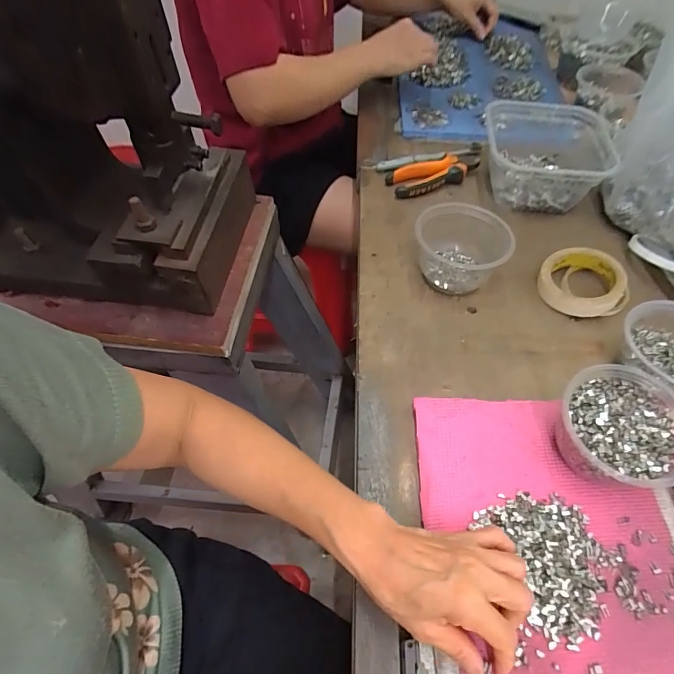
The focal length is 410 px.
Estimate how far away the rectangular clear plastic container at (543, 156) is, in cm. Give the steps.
Opposite edges: (488, 156), (616, 156)
Physical size parallel to the image plane ≈ 18.8 cm
Size in pixels = 616 - 488 = 128 px
Distance from the camera = focal length · physical size / size in pixels = 410 · 18.8 / 128 = 60.2 cm
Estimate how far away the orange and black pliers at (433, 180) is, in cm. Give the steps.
Opposite edges: (385, 184), (480, 162)
Physical size parallel to the image plane ≈ 14.6 cm
Size in pixels = √((480 - 385)² + (184 - 162)²) = 98 px
Distance from the camera = focal length · physical size / size in pixels = 410 · 14.6 / 98 = 61.1 cm
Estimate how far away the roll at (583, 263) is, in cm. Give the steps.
Opposite edges: (536, 282), (628, 282)
Physical size parallel to the image plane ≈ 11.5 cm
Size in pixels = 628 - 536 = 92 px
Distance from the camera = focal length · physical size / size in pixels = 410 · 11.5 / 92 = 51.2 cm
